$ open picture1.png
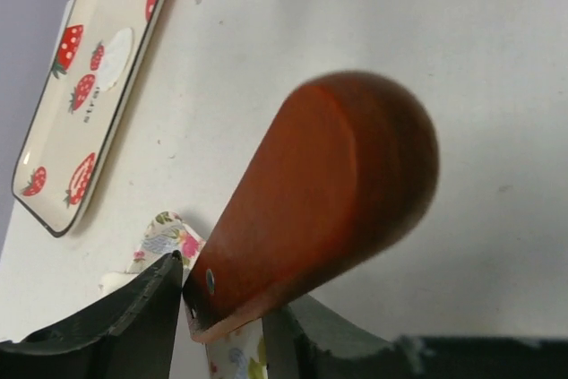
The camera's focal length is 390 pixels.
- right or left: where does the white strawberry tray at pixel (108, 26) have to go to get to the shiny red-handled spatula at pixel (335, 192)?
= right
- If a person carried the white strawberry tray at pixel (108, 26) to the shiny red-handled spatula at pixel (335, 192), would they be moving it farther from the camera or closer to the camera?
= closer
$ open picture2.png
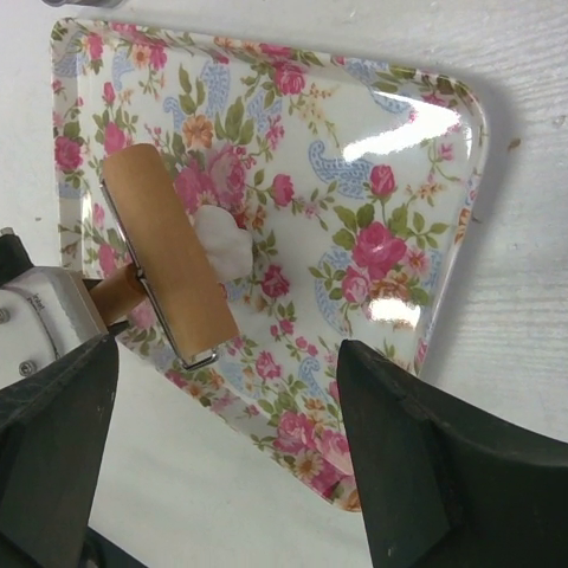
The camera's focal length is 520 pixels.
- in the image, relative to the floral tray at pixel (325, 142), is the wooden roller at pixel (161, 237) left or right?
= left
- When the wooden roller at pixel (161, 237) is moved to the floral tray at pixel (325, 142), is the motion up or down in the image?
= up
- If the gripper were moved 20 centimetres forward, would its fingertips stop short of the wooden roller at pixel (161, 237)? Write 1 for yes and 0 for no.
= 0
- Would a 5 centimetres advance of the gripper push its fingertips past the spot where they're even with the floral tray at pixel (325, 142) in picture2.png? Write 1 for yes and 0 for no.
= 0
